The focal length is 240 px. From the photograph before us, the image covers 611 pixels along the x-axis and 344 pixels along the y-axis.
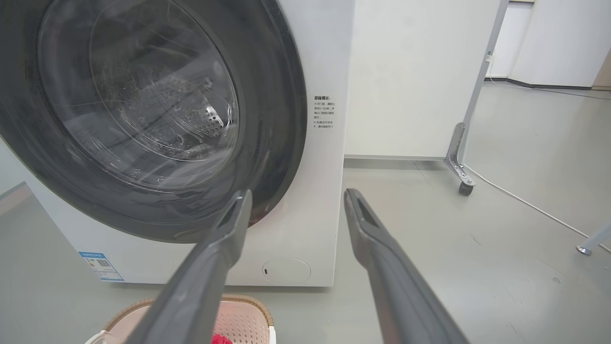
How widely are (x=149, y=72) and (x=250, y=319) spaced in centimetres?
44.6

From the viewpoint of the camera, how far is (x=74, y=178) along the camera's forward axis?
37.5cm

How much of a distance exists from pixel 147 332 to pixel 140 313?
488mm

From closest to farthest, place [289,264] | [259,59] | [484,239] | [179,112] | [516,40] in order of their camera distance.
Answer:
[259,59]
[179,112]
[289,264]
[484,239]
[516,40]

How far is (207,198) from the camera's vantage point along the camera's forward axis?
38.5 centimetres

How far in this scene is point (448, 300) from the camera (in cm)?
54.5

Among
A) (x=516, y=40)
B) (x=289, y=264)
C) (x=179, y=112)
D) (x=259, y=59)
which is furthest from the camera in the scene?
(x=516, y=40)

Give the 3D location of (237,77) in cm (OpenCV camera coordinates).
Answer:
(-8.5, -12.0, 29.3)

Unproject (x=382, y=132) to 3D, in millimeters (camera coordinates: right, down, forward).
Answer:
(320, -163, 960)

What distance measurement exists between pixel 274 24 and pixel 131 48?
230 mm

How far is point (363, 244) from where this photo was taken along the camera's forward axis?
83 millimetres

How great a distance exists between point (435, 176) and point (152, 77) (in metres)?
1.06

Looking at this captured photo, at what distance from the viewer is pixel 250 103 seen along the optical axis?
30.9cm

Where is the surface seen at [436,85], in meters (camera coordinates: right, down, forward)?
(0.485, -0.318, 0.851)

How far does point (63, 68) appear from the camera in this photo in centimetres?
31.6

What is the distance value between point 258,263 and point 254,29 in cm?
43.2

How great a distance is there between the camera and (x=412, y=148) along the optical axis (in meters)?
0.99

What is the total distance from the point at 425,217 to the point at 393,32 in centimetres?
63.2

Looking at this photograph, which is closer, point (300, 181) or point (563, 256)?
point (300, 181)

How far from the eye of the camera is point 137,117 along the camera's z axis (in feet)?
1.27

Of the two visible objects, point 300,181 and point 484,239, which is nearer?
point 300,181

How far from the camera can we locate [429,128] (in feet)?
3.09
